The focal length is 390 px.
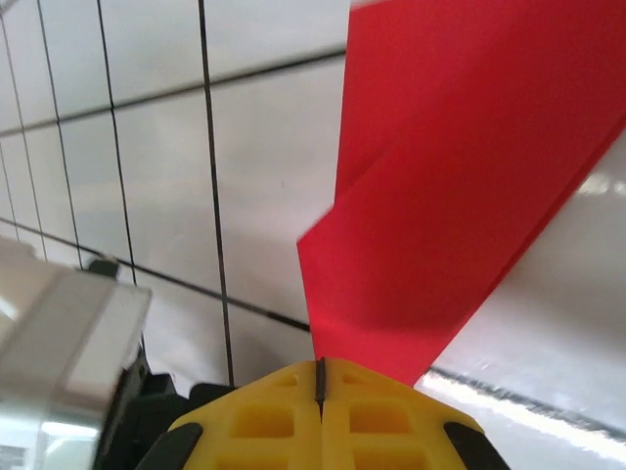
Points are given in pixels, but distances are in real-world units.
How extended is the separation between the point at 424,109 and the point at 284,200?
0.066 metres

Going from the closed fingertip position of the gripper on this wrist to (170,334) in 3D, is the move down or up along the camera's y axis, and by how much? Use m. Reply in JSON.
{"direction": "down", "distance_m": 0.024}

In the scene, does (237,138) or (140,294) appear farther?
(237,138)

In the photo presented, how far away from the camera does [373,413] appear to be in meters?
0.070

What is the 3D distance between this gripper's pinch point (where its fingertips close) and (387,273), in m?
0.042

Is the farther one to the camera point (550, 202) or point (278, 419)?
point (550, 202)

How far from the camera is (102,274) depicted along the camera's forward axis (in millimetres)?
103

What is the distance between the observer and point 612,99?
0.263ft

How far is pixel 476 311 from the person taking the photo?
11.0 cm

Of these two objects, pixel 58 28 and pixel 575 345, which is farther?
pixel 58 28

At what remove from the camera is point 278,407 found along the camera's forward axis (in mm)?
70

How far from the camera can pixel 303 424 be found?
63 mm

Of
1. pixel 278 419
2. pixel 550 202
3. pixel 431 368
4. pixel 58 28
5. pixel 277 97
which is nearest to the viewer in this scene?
pixel 278 419

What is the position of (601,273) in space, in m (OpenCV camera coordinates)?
(0.067, 0.008, 0.089)

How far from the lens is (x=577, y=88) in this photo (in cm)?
8.3

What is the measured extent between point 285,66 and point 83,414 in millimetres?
122

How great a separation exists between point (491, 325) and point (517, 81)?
0.064 meters

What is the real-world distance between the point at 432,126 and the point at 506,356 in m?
0.067

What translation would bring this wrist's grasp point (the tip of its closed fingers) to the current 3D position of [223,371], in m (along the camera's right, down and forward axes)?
(-0.050, 0.036, 0.113)

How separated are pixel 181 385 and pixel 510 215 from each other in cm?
21.8

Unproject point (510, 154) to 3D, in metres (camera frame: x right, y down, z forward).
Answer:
(0.048, -0.021, 0.094)

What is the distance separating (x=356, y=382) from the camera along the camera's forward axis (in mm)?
78

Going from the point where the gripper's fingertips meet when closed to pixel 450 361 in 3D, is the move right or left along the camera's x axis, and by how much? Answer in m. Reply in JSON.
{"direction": "right", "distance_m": 0.040}

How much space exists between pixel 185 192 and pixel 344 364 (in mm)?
143

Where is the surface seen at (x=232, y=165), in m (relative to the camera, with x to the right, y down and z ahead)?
(-0.035, -0.032, 0.170)

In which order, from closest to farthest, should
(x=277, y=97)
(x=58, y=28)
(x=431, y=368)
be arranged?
(x=431, y=368), (x=277, y=97), (x=58, y=28)

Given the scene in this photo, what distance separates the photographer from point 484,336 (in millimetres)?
110
